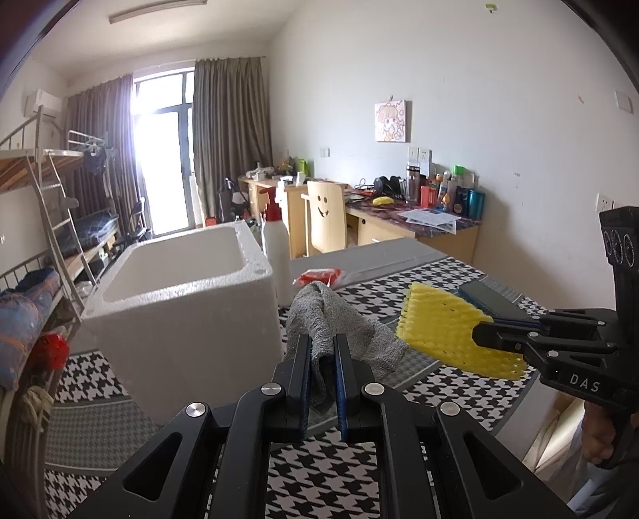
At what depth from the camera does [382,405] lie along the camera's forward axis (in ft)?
0.232

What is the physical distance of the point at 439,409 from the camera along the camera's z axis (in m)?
0.066

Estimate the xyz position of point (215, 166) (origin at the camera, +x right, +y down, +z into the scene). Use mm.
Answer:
(-1537, -1625, 3069)

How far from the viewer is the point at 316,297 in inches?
5.99

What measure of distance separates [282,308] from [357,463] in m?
0.281

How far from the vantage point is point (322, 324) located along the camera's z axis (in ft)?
0.423

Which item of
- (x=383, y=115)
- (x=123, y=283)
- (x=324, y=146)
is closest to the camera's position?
(x=123, y=283)

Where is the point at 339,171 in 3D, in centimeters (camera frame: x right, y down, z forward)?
(16.1, -95.7, 204.8)

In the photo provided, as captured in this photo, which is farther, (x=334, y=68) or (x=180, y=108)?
(x=180, y=108)

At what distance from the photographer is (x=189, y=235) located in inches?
11.03

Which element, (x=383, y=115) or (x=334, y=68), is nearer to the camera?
(x=383, y=115)

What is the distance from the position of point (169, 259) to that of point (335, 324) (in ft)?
0.824

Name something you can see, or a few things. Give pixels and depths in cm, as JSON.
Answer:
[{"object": "open white styrofoam box", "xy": [179, 303], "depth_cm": 15.4}, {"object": "crumpled grey knit cloth", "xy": [331, 325], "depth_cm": 13.5}]

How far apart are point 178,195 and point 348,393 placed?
3937 mm

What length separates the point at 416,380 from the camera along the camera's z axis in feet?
0.895

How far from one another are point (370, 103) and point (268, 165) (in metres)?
2.337

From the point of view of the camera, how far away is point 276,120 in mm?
2953

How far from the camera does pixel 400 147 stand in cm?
138.6
